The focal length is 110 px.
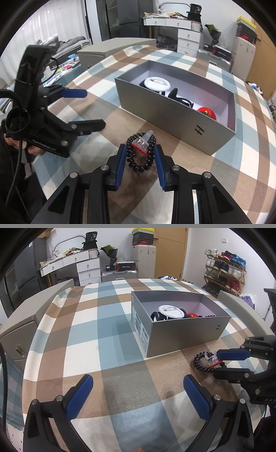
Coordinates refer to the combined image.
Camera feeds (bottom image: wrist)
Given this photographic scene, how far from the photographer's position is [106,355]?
15.8 cm

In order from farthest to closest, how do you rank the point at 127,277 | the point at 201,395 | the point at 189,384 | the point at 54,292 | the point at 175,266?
the point at 175,266 > the point at 127,277 > the point at 54,292 > the point at 189,384 > the point at 201,395

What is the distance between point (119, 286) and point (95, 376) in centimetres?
36.5

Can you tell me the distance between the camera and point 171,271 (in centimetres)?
180.0

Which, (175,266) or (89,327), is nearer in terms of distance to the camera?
(89,327)

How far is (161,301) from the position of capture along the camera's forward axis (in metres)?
0.198

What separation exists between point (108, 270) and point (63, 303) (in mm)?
1228

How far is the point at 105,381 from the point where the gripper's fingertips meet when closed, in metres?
0.045

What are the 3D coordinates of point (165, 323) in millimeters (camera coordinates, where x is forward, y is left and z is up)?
(115, -31, 25)

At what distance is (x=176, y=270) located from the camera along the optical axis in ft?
5.908

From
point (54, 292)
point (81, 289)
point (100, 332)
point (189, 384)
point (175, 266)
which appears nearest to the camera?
point (189, 384)

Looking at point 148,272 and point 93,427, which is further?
point 148,272

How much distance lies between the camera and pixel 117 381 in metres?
0.131

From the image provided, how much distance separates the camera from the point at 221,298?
1.304 feet

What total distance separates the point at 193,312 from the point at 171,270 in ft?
7.372

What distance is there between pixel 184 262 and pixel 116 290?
2382 millimetres

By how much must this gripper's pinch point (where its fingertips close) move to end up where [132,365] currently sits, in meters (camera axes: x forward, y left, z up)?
(0.017, 0.008, 0.006)

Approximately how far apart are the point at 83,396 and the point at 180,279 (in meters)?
2.657

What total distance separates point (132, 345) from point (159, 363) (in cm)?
5.2

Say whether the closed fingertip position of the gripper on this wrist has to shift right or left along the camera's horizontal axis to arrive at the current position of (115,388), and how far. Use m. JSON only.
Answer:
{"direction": "left", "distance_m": 0.028}

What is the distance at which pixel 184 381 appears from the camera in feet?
0.353

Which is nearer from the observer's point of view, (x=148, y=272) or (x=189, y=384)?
(x=189, y=384)

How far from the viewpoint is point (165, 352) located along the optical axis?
0.162 metres

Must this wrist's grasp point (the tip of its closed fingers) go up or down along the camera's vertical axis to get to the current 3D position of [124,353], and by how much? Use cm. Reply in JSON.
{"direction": "up", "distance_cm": 2.3}

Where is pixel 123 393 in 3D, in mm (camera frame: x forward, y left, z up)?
(120, 19, -59)

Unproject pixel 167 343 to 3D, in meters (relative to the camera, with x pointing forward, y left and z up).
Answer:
(0.146, -0.042, 0.003)

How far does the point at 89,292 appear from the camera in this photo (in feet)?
1.097
